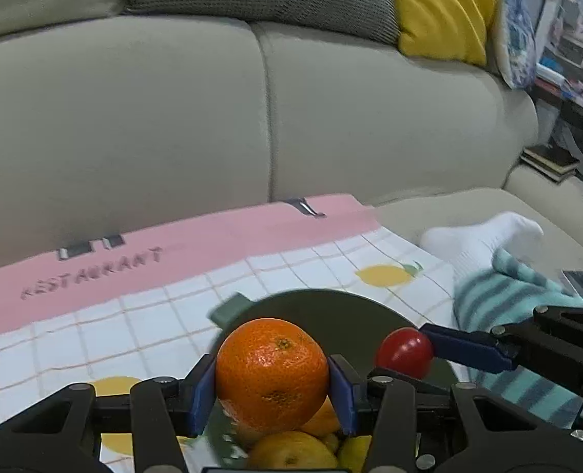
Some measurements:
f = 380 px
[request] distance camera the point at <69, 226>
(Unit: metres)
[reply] Close to 0.405 metres.
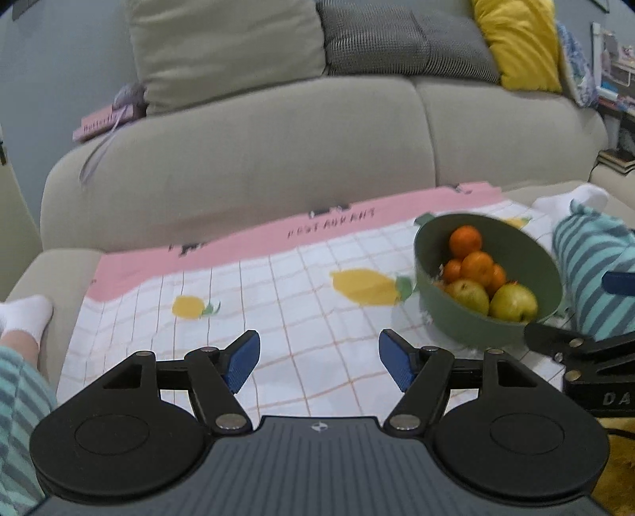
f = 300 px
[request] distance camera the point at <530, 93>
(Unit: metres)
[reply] Close to 0.601 metres.
